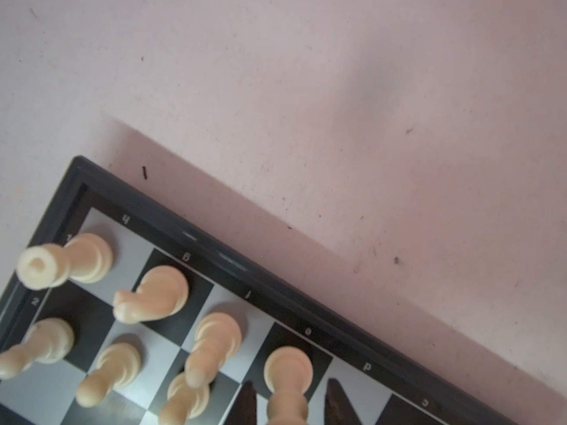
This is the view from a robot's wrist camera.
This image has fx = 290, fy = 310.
<question>Choose true or false: in the wrist camera view, the gripper is to the left of the white pawn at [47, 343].
1: false
2: true</question>
<answer>1</answer>
<question>Turning the photo upside down by spinning it 180 degrees, on which side would the white pawn appear, left or right?
1: right
2: left</question>
<answer>1</answer>
